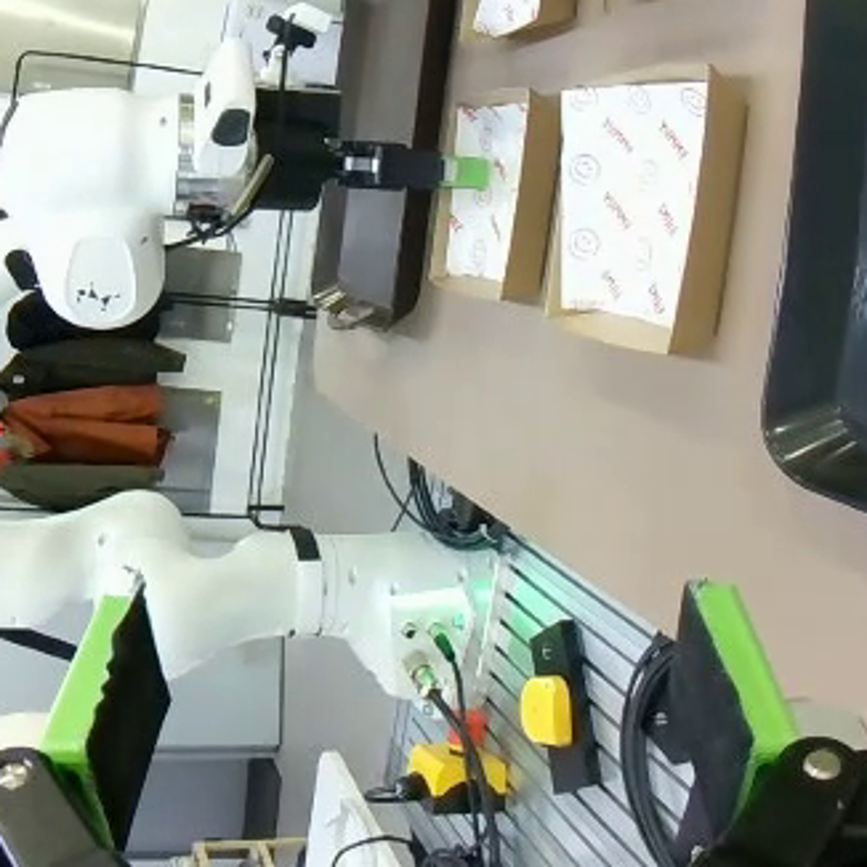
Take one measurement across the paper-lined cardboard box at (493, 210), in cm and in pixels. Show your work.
Actual span ≈ 14.6 cm
Endpoints: (483, 296), (508, 93)
Apparent span = √((508 − 483)² + (296 − 93)²) = 205 px
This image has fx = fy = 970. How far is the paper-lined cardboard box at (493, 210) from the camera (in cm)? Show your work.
Distance = focal length × actual span ÷ apparent span = 970 × 14.6 ÷ 205 = 69.1 cm
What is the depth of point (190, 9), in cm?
414.1
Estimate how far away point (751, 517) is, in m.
0.43
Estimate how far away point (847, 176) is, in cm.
37.1
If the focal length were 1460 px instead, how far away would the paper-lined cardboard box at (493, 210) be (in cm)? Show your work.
Distance = focal length × actual span ÷ apparent span = 1460 × 14.6 ÷ 205 = 104.0 cm
